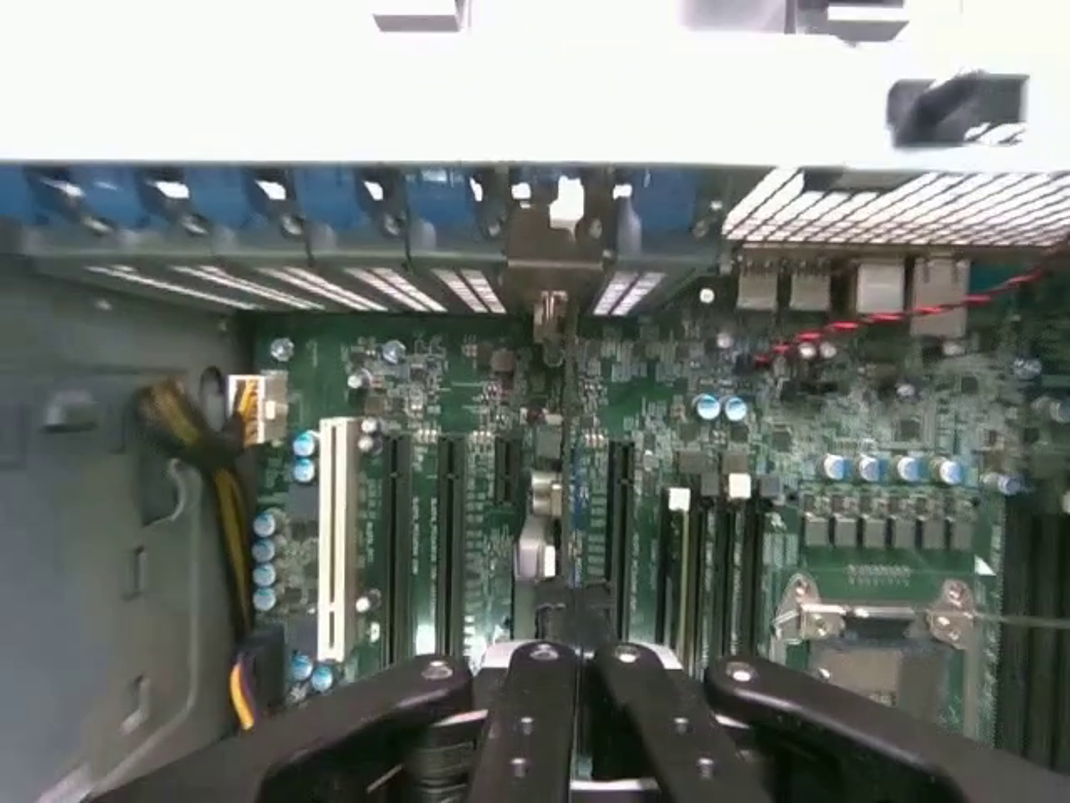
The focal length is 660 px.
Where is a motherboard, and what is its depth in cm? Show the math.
Position in the image: (774, 469)
Edge pixels: (262, 460), (1013, 502)
Apparent span = √((1013 − 262)² + (502 − 460)²) = 752 px
Real span ≈ 27.6 cm
Distance from the camera = focal length × real span / apparent span = 660 × 27.6 / 752 = 24.2 cm
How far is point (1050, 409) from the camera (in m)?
0.236
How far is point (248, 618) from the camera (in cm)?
24.1
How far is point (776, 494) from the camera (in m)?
0.224
